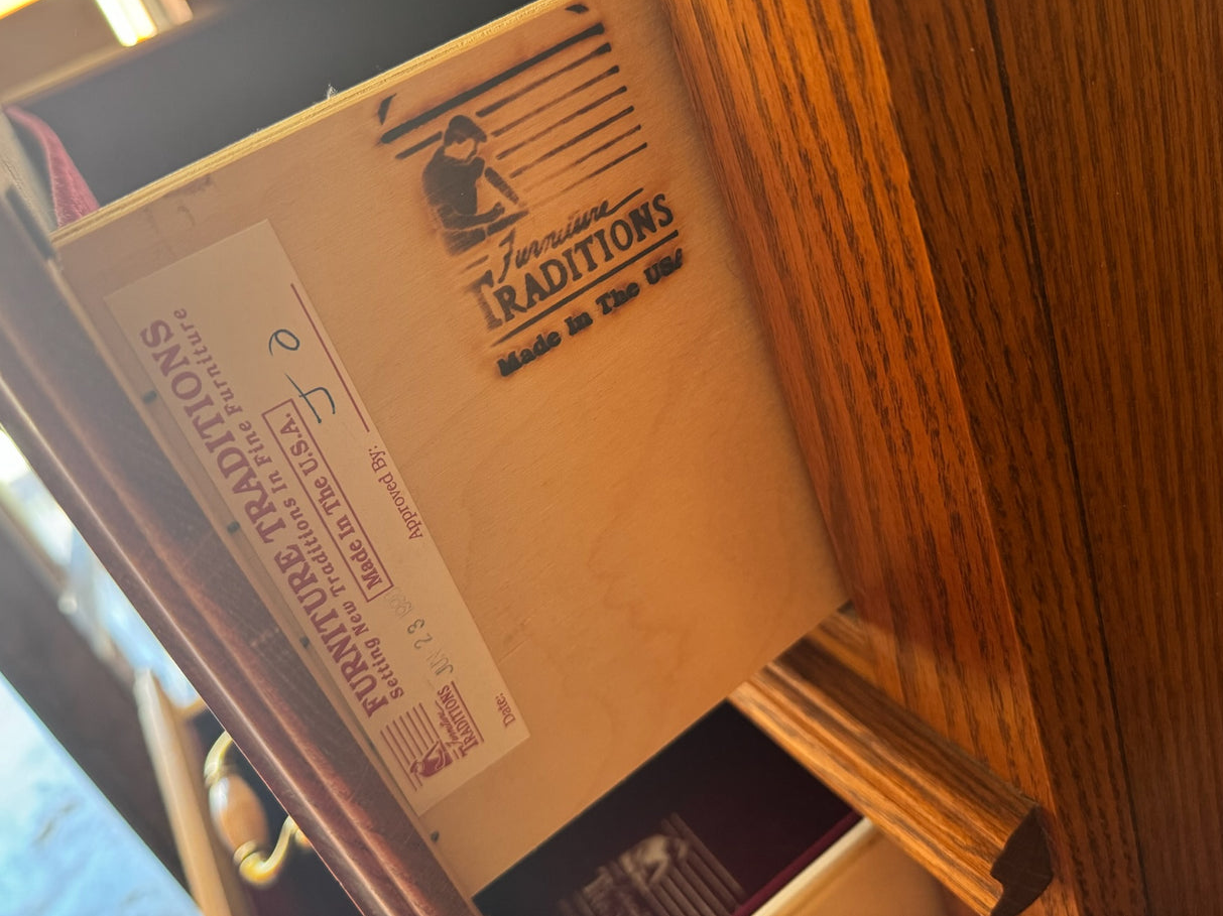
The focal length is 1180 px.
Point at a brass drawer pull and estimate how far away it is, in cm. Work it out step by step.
Location: (245, 818)
Edge pixels: (209, 751), (275, 877)
Span in pixels = sqrt((275 - 209)^2 + (877 - 751)^2) = 142 px
Physical span: about 5.2 cm
Distance from the camera = focal length * physical span / span in pixels = 1180 * 5.2 / 142 = 43.2 cm
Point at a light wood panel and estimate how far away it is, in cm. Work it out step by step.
Location: (559, 447)
Edge pixels: (405, 69), (683, 725)
Span in pixels = sqrt((683 - 405)^2 + (725 - 69)^2) = 712 px
Physical span: about 14.0 cm
Distance from the camera = focal length * physical span / span in pixels = 1180 * 14.0 / 712 = 23.2 cm
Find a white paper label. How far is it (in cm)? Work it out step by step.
Location: (323, 506)
Edge pixels: (182, 261), (471, 777)
Span in pixels = sqrt((471 - 182)^2 + (777 - 261)^2) = 591 px
Physical span: about 10.7 cm
Distance from the camera = focal length * physical span / span in pixels = 1180 * 10.7 / 591 = 21.4 cm
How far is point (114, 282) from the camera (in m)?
0.19
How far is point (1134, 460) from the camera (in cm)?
22.3
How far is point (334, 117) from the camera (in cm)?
19.8
